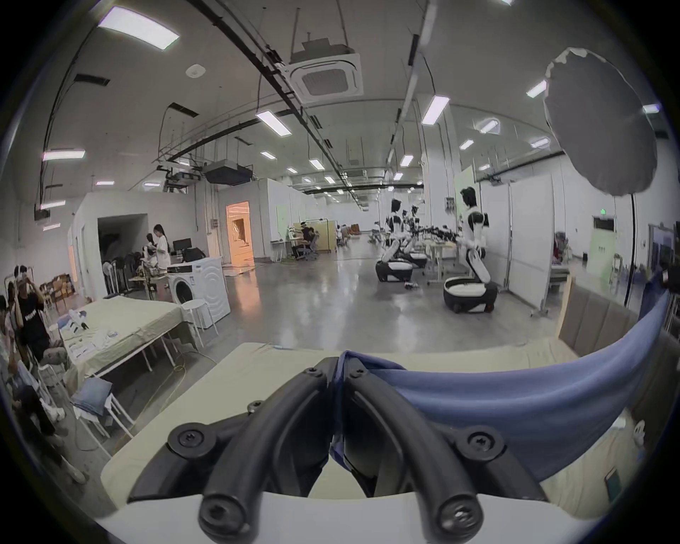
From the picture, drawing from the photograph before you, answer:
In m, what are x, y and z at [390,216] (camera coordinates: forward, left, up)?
(3.694, -0.953, 1.092)

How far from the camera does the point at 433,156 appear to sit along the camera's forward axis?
4981 millimetres

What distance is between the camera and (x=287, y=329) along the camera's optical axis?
89.79 inches

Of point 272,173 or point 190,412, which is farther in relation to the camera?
point 272,173

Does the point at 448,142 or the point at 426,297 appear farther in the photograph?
the point at 448,142

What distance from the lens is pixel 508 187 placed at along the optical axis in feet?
7.69

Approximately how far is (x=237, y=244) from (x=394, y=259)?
6423 mm

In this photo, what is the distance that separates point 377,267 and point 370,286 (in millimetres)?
437

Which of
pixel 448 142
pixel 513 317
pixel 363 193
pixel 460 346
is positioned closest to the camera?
pixel 460 346

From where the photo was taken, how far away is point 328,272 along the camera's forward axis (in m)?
5.14

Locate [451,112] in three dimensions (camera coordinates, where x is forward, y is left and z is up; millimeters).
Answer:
(4374, -3498, 5087)

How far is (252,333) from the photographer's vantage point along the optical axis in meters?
2.15

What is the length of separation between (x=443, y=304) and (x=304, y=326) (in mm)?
1925

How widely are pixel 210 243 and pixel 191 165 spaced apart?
300.8cm

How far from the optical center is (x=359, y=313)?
102.91 inches

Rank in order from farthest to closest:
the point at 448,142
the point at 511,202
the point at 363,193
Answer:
the point at 363,193 > the point at 448,142 > the point at 511,202

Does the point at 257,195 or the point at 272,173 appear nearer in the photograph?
the point at 257,195

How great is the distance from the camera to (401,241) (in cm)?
375.5

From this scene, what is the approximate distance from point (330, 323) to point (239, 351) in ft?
4.82

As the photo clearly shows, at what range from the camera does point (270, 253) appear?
23.438ft

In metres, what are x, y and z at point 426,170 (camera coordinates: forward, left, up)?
(5.301, -2.640, 3.145)

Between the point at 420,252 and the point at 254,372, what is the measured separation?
16.864 ft

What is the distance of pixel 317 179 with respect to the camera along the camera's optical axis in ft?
26.29
